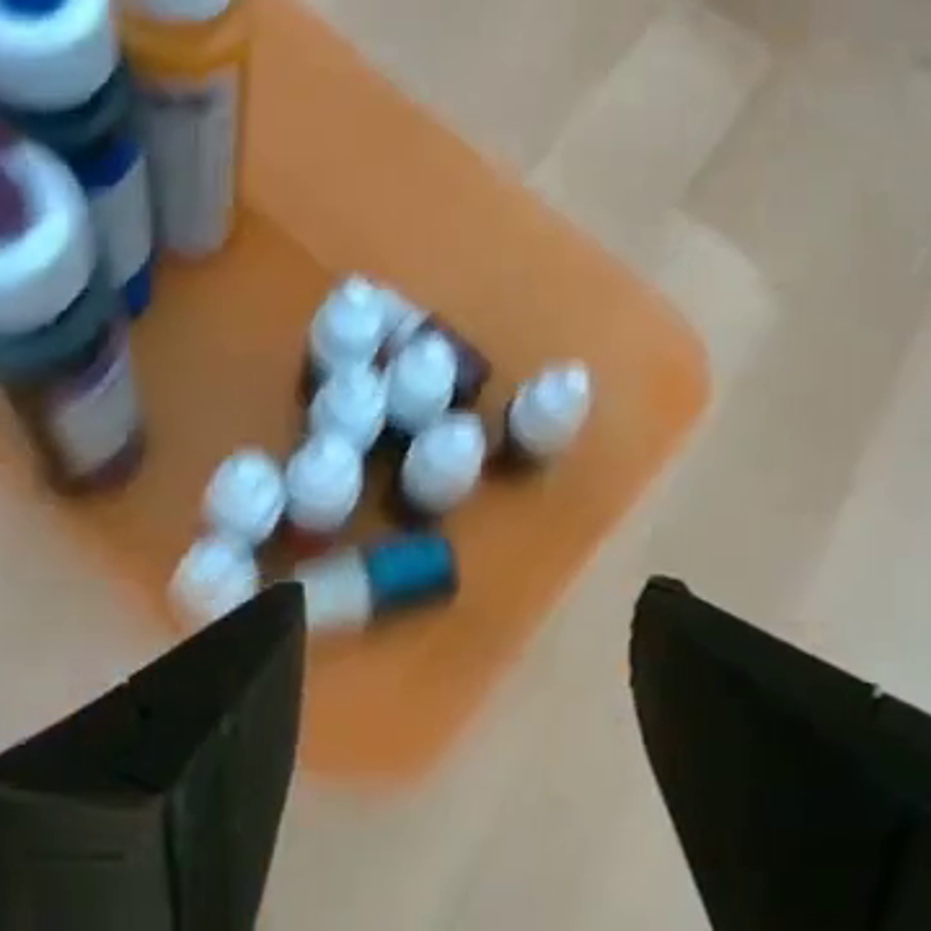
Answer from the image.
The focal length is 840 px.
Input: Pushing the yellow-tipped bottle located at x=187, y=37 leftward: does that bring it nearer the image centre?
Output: no
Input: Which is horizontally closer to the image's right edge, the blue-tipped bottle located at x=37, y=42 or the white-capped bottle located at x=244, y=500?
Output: the white-capped bottle
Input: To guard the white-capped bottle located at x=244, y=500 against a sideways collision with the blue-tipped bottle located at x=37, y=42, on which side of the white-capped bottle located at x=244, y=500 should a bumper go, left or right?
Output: left
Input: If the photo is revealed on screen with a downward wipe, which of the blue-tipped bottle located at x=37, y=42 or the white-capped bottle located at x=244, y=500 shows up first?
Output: the blue-tipped bottle
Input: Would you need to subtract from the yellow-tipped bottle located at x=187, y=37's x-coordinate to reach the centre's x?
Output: no
